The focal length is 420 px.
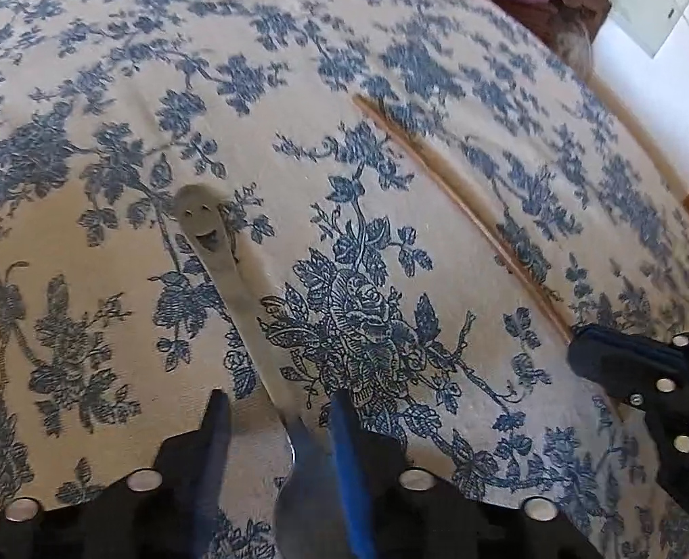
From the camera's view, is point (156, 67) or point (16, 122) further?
point (156, 67)

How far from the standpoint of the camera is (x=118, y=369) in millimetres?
121

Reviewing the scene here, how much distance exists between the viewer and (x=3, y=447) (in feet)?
0.32

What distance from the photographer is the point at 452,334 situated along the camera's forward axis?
6.15 inches

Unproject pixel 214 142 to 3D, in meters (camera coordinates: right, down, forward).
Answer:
(-0.057, -0.063, 0.176)

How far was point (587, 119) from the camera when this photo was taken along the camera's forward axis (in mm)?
276

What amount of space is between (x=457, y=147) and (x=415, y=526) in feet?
0.62

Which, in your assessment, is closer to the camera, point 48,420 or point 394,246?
point 48,420

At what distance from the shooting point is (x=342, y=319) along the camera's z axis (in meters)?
0.15

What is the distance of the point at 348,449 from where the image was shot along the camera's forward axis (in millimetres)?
90

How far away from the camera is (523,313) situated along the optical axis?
0.17m

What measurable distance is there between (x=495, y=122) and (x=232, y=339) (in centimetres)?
20.1

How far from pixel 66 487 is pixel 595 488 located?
0.669ft

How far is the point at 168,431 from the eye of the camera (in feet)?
0.38

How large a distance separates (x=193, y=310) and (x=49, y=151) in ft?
0.38

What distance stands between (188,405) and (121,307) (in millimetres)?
44

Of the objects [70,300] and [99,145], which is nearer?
[70,300]

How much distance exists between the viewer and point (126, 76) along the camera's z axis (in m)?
0.19

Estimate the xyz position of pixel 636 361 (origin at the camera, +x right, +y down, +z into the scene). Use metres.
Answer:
(0.117, 0.030, 0.133)

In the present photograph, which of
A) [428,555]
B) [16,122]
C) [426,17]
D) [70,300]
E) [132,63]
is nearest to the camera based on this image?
[428,555]

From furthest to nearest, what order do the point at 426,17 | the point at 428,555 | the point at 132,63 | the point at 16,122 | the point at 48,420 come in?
the point at 426,17 → the point at 132,63 → the point at 16,122 → the point at 48,420 → the point at 428,555

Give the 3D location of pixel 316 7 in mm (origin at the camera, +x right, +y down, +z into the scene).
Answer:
(-13, -202, 261)

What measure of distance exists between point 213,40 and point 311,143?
0.11 meters
